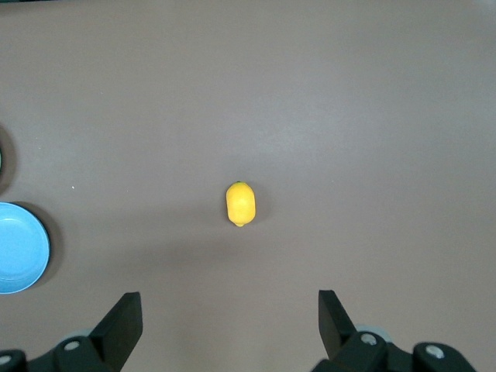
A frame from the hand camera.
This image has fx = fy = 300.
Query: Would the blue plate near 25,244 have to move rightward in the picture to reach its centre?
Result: yes
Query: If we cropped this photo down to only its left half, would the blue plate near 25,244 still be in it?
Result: yes
